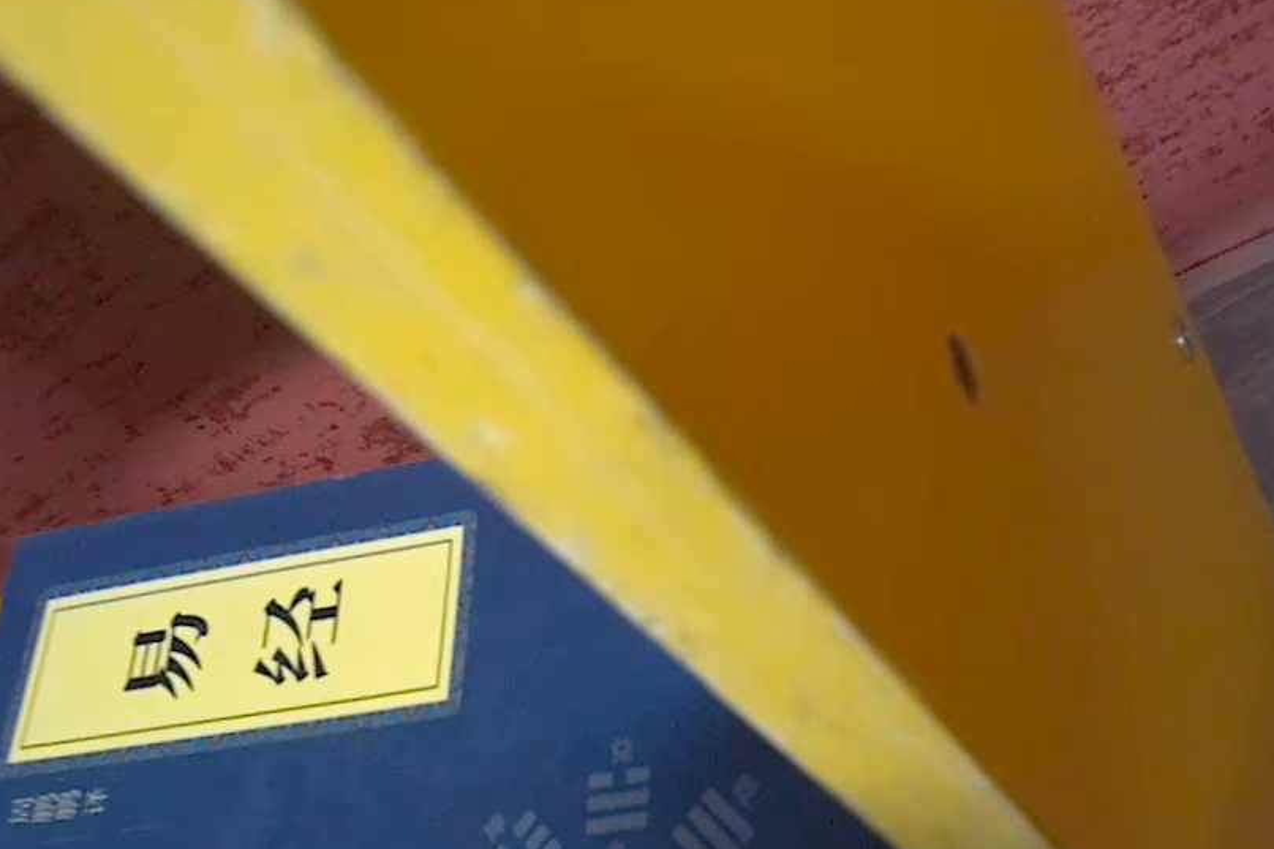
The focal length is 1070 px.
Give your best guess for how wide the yellow label is. Give it in millimeters. Leave out the unit.
31
How far is the yellow label at pixel [313, 634] from the outermost navy book at pixel [345, 792] (millimeters)? Leave out the unit.
29
